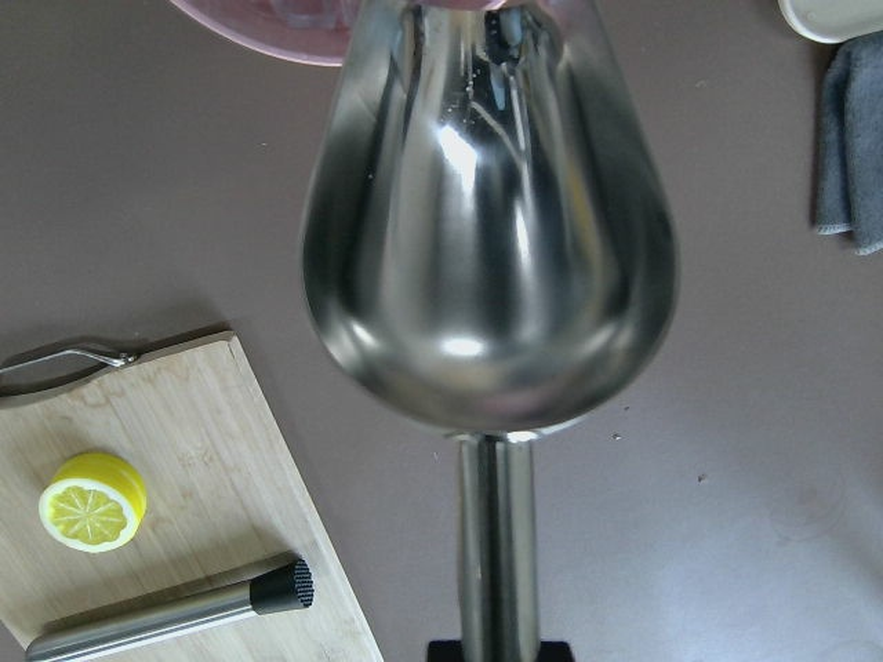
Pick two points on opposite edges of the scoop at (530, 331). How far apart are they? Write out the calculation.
Real span ≈ 7.5 cm
Endpoints: (318, 331), (662, 331)
Span in pixels = 662 − 318 = 344 px
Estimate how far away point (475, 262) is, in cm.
11.8
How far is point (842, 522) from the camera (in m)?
0.49
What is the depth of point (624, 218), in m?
0.13
